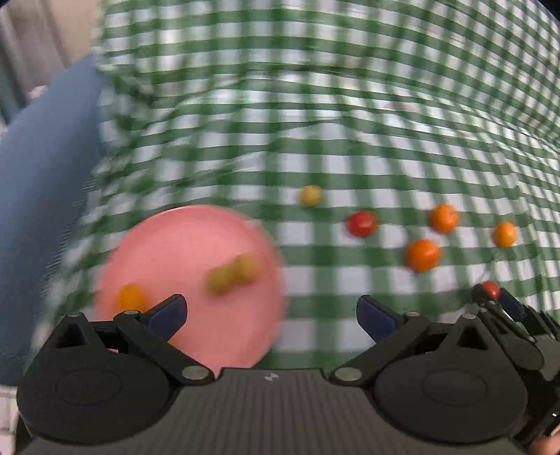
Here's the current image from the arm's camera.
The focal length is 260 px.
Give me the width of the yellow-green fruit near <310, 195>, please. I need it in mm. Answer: Probably around 30 mm.
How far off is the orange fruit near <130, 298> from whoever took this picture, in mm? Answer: About 227 mm from the camera.
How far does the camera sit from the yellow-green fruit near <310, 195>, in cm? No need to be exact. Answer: The yellow-green fruit near <310, 195> sits about 32 cm away.
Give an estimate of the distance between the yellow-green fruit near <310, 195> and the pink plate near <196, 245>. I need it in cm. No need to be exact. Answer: It's about 15 cm.
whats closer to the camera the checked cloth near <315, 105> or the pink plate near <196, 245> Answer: The nearer one is the pink plate.
